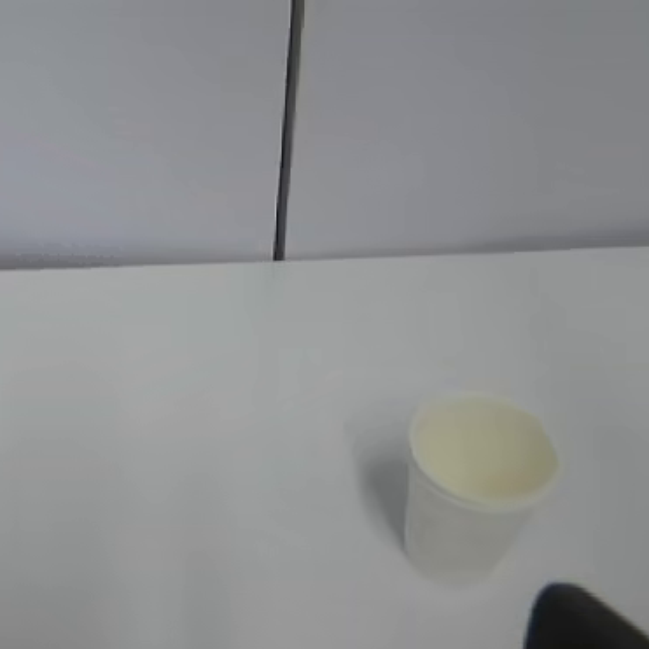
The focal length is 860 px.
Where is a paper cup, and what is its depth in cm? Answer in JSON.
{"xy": [485, 464], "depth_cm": 46.9}
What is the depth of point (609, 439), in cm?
53.9
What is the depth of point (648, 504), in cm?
50.3
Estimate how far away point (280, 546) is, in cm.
47.8
